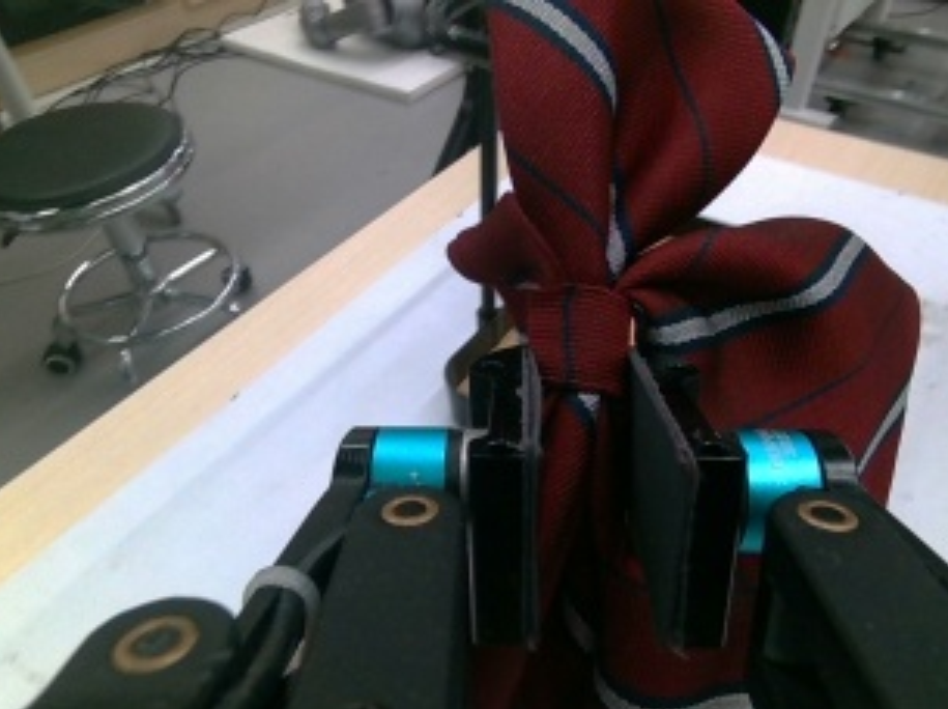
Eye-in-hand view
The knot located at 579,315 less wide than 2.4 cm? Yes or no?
yes
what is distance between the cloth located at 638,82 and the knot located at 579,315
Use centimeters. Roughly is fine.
3 cm
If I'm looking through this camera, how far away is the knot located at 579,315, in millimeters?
90 mm
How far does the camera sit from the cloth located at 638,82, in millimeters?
93 mm
